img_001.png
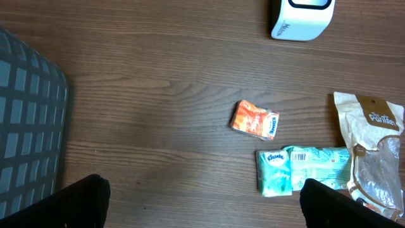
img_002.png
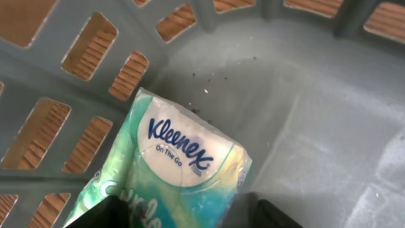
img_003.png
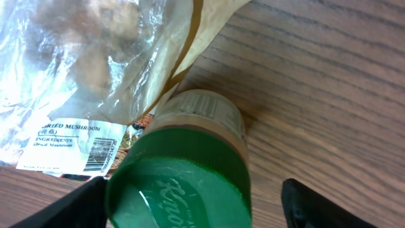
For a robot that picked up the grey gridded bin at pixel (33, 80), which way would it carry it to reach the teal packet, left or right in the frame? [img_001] right
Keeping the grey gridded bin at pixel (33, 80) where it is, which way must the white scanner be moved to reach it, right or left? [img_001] left
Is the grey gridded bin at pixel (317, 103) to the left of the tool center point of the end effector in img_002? no
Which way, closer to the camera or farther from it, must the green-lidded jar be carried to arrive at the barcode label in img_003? farther
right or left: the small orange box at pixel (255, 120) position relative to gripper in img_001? right
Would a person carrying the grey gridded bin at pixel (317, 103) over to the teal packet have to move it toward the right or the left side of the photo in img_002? left
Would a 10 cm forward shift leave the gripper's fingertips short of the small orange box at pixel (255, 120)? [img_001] yes
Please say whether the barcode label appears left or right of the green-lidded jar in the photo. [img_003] left
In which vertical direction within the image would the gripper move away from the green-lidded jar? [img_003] down
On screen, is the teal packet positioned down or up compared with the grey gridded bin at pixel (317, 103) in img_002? down
